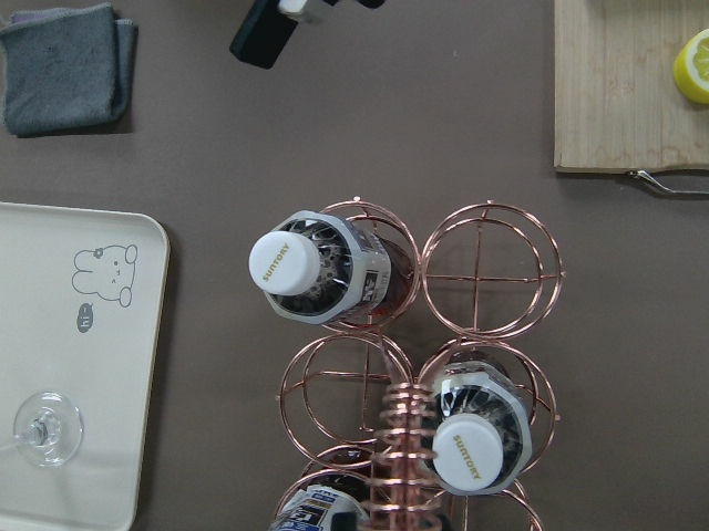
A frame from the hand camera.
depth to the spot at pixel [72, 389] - 0.484 metres
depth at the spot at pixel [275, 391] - 0.466 metres
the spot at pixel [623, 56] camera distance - 0.453 metres
